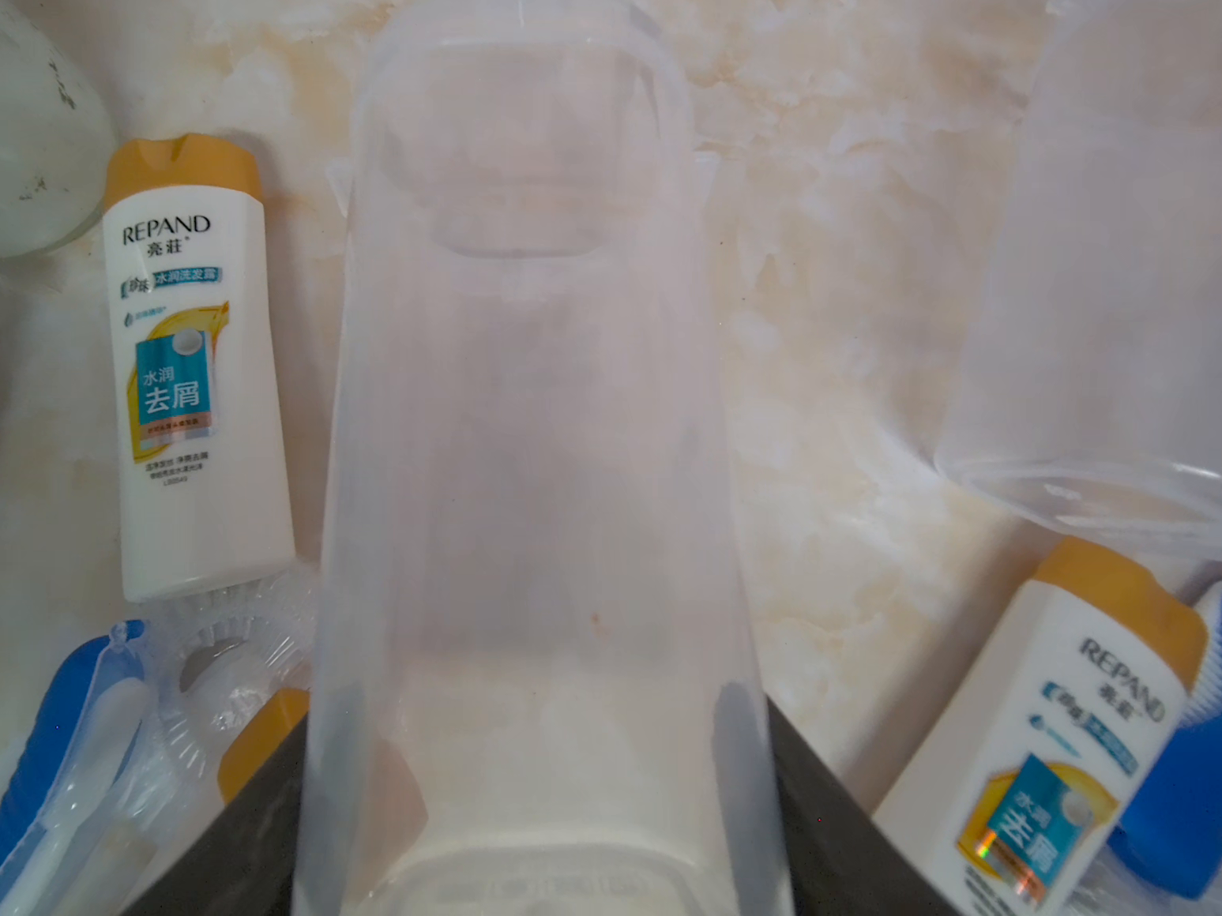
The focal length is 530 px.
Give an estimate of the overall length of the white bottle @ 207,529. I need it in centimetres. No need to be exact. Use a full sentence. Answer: Lengthwise, the white bottle @ 207,529 comes in at around 12 cm.
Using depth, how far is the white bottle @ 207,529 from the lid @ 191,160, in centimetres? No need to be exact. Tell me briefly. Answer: Straight-line distance, the white bottle @ 207,529 to the lid @ 191,160: 10 cm.
